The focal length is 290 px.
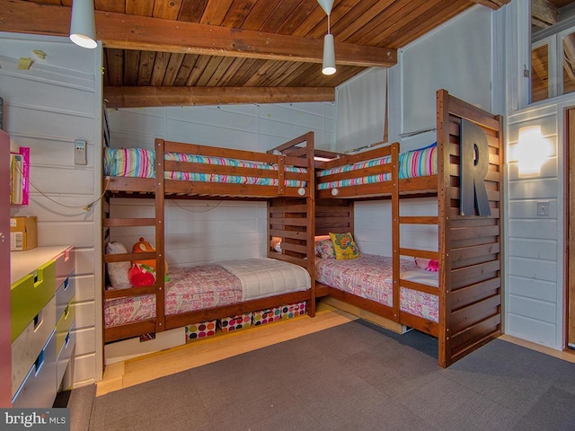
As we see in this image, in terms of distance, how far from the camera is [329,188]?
341cm

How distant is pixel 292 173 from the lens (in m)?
3.11

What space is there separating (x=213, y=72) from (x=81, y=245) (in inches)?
90.6

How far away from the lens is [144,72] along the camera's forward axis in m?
2.98

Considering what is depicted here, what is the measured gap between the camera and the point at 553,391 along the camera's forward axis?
71.1 inches

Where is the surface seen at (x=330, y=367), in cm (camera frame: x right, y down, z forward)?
(32, 113, 212)

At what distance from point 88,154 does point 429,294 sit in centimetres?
276

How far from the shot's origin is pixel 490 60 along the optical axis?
2.81m

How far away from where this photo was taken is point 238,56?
104 inches

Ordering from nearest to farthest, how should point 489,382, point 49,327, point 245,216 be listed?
point 49,327 → point 489,382 → point 245,216

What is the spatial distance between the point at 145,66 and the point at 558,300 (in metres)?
4.29

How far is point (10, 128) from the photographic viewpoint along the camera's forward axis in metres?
1.79

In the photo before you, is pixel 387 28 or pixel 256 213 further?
pixel 256 213

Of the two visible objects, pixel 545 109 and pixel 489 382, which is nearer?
pixel 489 382

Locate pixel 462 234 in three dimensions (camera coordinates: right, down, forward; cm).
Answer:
(138, 15, 225)

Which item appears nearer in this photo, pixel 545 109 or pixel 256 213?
pixel 545 109

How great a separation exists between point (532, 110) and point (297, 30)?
7.27 ft

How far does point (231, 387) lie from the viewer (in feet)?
6.24

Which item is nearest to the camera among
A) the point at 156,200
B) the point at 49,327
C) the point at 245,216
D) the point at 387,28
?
the point at 49,327

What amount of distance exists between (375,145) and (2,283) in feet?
13.4

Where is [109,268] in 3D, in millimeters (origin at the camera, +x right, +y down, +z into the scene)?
(-1421, 426, 2277)

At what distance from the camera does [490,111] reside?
2770 mm

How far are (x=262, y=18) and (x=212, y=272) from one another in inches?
97.3
